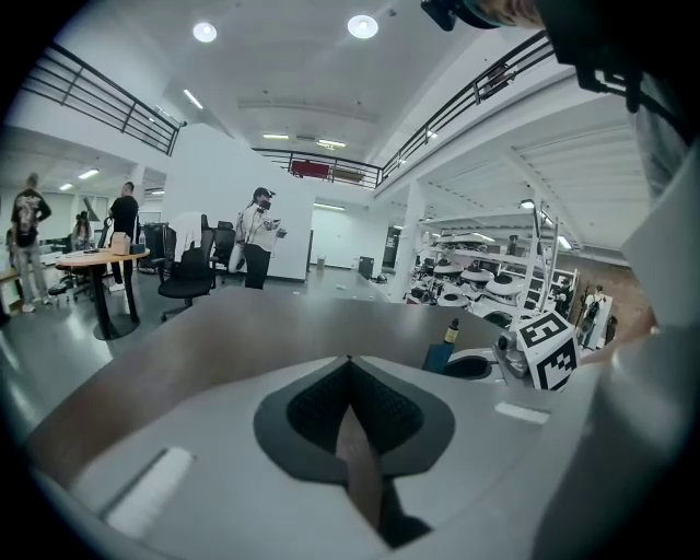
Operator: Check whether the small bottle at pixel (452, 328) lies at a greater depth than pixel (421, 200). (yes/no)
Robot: no
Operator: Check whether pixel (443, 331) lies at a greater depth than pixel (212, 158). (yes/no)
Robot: no
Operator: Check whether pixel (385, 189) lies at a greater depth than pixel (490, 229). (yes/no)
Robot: yes
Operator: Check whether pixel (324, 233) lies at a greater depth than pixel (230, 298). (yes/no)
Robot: yes
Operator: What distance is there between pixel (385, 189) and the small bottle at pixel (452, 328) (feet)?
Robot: 14.4
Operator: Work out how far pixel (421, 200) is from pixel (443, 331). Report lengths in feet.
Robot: 9.2
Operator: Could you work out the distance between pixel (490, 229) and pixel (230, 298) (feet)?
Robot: 8.9
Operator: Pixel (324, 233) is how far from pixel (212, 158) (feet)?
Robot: 12.8
